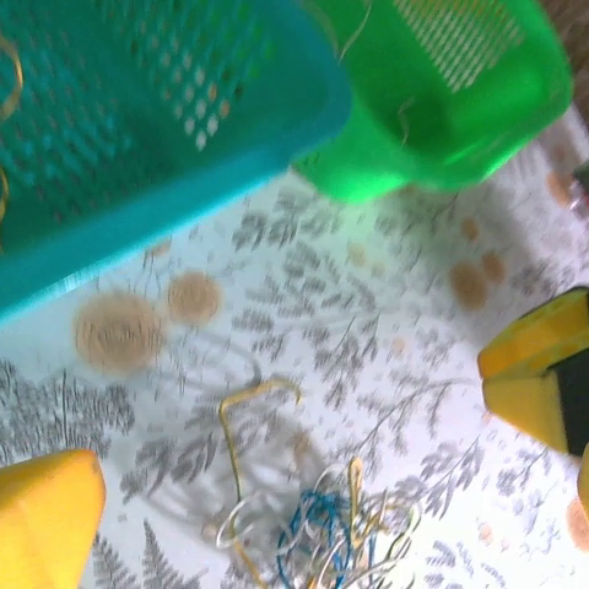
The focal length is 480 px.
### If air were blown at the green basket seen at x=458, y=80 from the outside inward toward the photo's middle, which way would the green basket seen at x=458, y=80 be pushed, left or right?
Left.

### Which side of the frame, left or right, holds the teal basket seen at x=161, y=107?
Left.

